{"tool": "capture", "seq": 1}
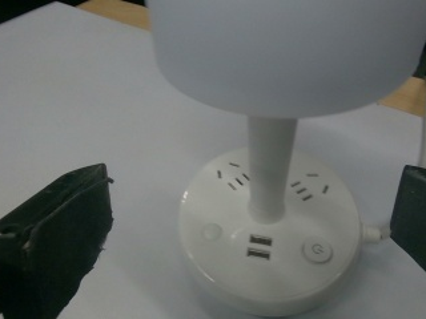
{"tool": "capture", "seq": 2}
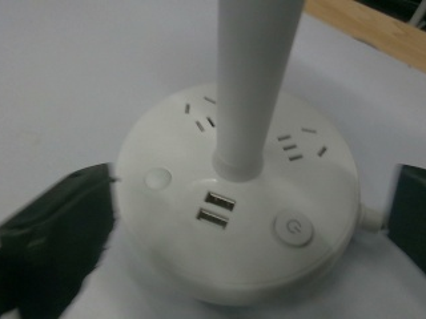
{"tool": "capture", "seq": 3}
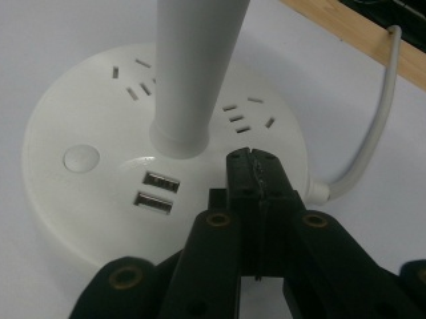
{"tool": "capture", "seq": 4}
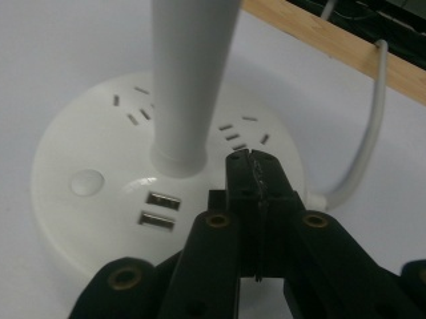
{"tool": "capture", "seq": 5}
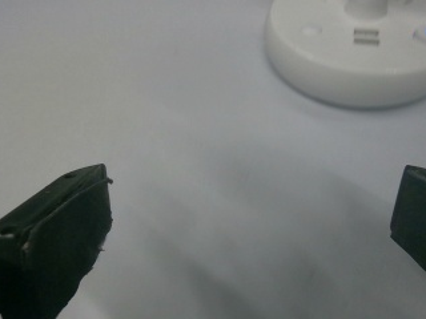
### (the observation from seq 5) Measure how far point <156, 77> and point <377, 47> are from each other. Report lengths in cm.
13.7 cm

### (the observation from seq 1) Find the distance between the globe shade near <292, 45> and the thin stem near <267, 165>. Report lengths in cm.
8.0 cm

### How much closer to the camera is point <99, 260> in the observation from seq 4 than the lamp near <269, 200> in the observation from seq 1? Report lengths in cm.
6.7 cm

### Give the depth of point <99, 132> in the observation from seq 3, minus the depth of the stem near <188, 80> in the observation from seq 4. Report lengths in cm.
3.1 cm

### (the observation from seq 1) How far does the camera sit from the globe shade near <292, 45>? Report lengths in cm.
6.9 cm

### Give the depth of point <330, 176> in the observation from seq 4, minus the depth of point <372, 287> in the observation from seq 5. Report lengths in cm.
5.6 cm

